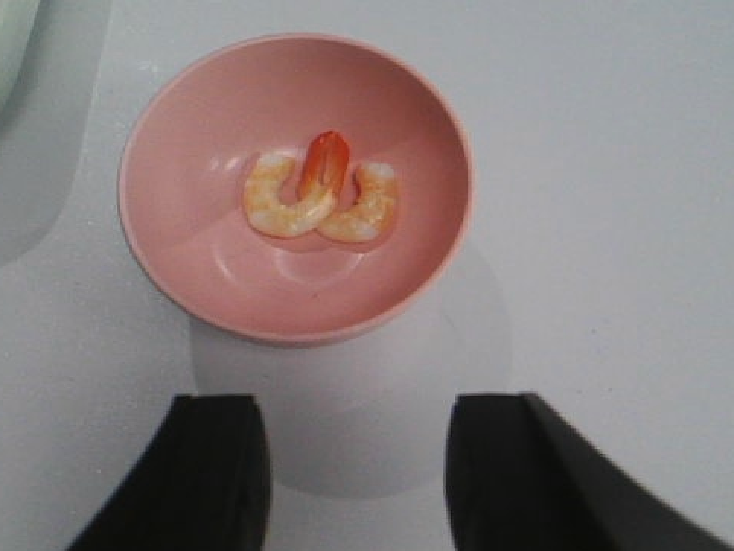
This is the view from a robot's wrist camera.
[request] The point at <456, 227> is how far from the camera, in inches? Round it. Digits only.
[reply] 11
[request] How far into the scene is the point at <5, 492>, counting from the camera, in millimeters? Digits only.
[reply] 290
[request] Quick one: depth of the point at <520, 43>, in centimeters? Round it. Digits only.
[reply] 39
